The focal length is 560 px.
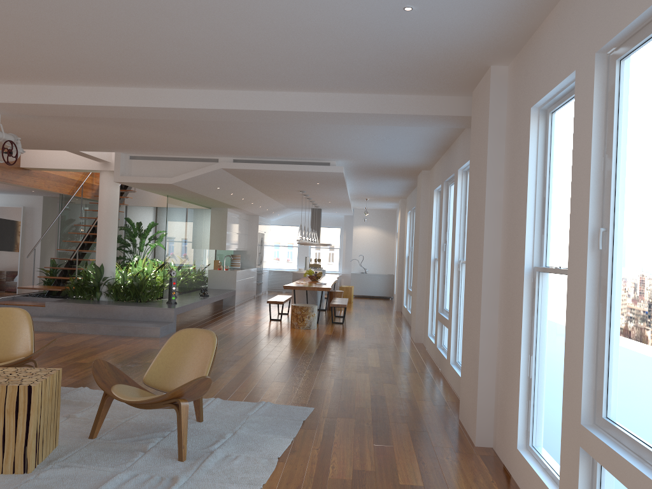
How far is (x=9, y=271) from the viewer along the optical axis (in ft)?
42.3

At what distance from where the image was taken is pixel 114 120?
244 inches

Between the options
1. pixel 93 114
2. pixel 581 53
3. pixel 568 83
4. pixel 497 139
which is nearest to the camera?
pixel 581 53

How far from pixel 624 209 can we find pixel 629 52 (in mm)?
660

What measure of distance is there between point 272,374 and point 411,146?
3.18 meters

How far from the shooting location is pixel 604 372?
8.08 ft

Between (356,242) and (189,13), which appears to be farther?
(356,242)

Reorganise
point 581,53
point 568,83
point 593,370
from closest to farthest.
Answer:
point 593,370 < point 581,53 < point 568,83

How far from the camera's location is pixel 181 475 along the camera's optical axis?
332 cm

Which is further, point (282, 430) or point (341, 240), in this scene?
point (341, 240)

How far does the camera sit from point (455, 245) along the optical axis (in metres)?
6.18

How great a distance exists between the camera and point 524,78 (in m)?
3.70

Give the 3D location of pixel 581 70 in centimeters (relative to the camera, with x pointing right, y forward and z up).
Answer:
(123, 271, 84)

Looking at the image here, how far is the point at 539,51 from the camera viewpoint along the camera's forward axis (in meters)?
3.40

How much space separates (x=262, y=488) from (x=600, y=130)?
2.60 meters

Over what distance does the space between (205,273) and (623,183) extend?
11.4 m

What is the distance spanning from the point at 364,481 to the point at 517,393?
1.10m

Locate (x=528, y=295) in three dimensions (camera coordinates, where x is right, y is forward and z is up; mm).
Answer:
(1262, 3515, -315)

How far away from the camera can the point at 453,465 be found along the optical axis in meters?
3.74

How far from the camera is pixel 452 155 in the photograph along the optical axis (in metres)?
6.65

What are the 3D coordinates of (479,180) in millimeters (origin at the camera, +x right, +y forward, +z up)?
(1195, 4387, 497)

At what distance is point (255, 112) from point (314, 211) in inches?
407

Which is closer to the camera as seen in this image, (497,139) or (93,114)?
(497,139)
